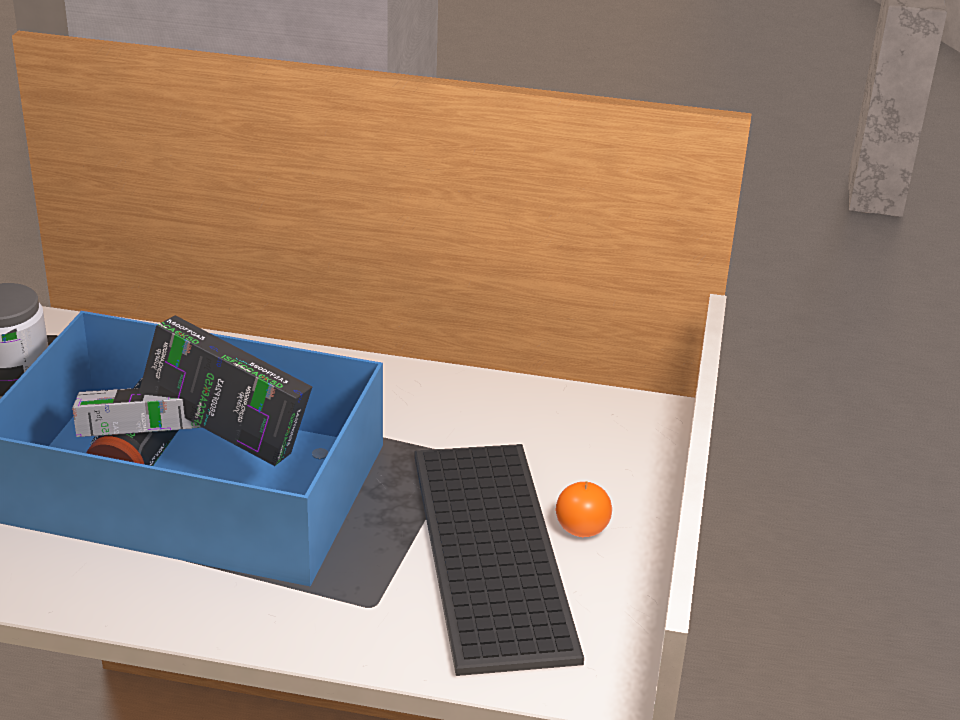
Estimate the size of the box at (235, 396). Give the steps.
Physical span ≈ 18.8 cm
Edges: (149, 351), (298, 429)
Span in pixels = √((298 − 149)² + (429 − 351)²) = 168 px
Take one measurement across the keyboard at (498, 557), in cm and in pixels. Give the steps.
Physical span ≈ 13.0 cm
Edges: (436, 569), (551, 547)
Span in pixels = √((551 − 436)² + (569 − 547)²) = 117 px
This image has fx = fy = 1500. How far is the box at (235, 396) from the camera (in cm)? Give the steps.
Distance = focal length × physical span ÷ span in pixels = 1500 × 18.8 ÷ 168 = 167.9 cm
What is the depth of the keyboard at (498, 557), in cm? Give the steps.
Distance = focal length × physical span ÷ span in pixels = 1500 × 13.0 ÷ 117 = 166.7 cm
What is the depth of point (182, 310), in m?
2.19
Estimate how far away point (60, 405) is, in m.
1.78
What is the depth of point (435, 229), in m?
2.04
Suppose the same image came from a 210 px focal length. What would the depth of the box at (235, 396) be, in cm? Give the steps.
Distance = focal length × physical span ÷ span in pixels = 210 × 18.8 ÷ 168 = 23.5 cm
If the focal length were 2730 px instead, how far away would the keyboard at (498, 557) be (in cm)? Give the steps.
Distance = focal length × physical span ÷ span in pixels = 2730 × 13.0 ÷ 117 = 303.3 cm
